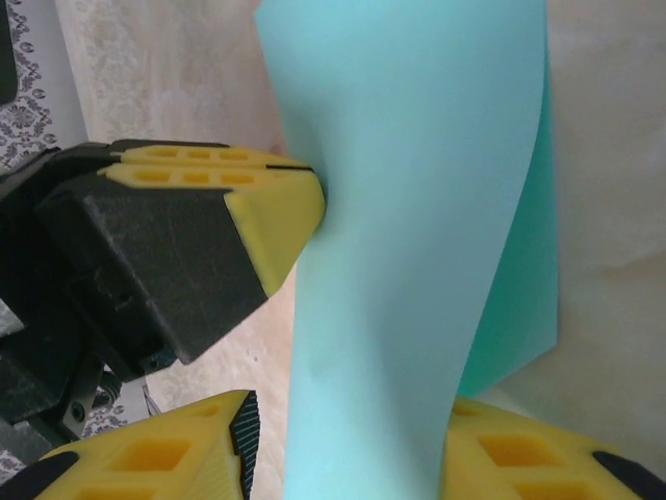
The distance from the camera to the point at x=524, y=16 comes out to 0.078m.
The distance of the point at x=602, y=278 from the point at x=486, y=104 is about 0.043m.
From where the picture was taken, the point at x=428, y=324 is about 0.113m away.
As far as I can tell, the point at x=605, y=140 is 0.072m from the camera.
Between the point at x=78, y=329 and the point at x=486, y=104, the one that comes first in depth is the point at x=486, y=104.
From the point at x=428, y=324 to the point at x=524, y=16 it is 0.075m.
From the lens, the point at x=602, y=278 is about 0.078m away.
